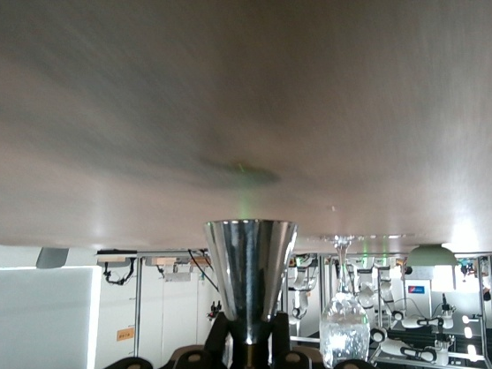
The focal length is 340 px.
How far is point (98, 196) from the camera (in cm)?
17.9
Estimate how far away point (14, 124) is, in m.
0.083
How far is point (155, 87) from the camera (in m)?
0.066
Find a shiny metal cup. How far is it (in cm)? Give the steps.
Pixel: (249, 249)
Opposite edges: (250, 220), (250, 343)
Size in pixels = 343 - 220 = 123 px
Actual size: about 4.8 cm
Depth = focal length * actual size / size in pixels = 340 * 4.8 / 123 = 13.3 cm
